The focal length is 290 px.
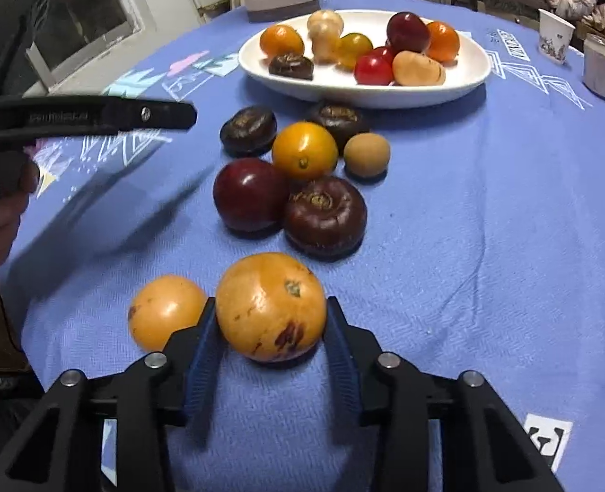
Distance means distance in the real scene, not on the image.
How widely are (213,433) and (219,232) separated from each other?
0.109 meters

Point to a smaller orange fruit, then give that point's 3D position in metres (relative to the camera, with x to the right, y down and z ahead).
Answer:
(167, 310), at (-0.055, 0.027, 0.109)

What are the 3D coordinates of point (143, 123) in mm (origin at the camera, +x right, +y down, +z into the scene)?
(-80, -63, 123)

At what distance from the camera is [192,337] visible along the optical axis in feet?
0.290

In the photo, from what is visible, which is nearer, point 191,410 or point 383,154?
point 191,410

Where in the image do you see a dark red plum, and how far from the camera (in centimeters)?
(250, 194), 13.8 centimeters

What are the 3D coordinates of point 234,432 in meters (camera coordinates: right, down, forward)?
(-0.026, 0.078, 0.101)

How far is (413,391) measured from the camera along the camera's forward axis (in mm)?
66

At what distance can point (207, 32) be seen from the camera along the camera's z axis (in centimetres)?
46.5

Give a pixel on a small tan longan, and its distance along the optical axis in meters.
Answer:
(366, 155), 0.157 meters

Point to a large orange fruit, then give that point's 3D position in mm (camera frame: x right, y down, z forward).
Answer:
(271, 307), at (-10, 21, 97)

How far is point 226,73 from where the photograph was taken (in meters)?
0.304

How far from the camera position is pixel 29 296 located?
0.153 m

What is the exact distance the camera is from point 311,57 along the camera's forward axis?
10.88 inches

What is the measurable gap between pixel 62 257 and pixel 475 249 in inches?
11.12

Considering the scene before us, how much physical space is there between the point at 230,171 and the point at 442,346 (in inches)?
5.23

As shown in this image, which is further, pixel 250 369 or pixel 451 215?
pixel 451 215

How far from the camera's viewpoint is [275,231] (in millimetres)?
159

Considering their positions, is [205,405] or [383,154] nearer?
[205,405]

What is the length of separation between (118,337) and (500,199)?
0.781ft

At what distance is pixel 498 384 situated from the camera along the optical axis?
0.096 metres
